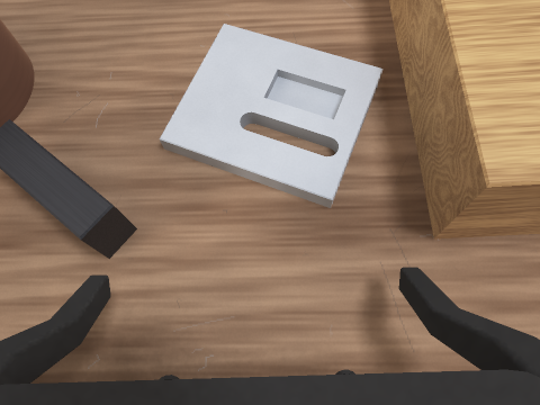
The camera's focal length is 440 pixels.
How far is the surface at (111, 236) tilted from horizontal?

Around 90°

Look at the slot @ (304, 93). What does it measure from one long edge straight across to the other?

Around 1.7 cm

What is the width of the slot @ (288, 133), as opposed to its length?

Around 1.0 cm

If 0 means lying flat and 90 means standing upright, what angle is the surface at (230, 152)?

Around 0°

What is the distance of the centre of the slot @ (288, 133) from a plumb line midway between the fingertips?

Around 7.2 cm

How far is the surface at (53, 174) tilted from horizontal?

Around 0°

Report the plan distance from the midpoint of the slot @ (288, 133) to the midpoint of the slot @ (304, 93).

Around 2.3 cm

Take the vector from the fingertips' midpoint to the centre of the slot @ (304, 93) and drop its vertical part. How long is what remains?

Around 9.5 cm

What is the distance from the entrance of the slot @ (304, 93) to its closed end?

Around 0.5 cm

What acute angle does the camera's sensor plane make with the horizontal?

Around 22°

